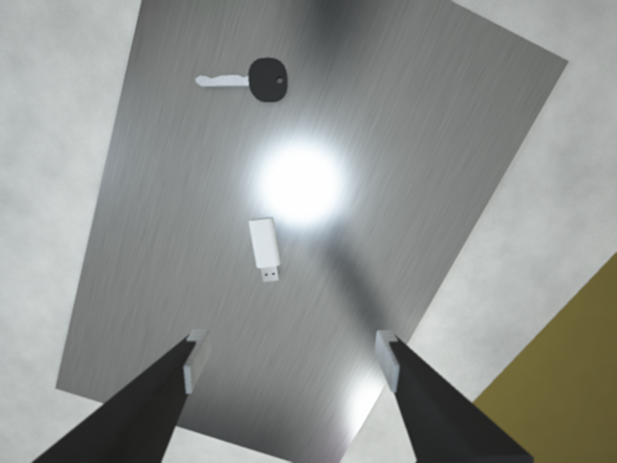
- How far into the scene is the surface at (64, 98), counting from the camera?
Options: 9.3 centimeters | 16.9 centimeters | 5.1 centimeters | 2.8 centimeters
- 16.9 centimeters
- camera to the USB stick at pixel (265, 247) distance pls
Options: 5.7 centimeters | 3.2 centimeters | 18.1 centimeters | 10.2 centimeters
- 18.1 centimeters
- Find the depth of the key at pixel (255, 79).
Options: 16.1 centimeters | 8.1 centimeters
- 16.1 centimeters
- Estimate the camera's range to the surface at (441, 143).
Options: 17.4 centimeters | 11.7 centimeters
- 17.4 centimeters
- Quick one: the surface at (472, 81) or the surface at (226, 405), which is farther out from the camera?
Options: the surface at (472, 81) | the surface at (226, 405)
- the surface at (226, 405)
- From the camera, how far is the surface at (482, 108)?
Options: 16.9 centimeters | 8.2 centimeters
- 16.9 centimeters
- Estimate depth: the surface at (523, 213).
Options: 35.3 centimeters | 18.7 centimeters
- 18.7 centimeters
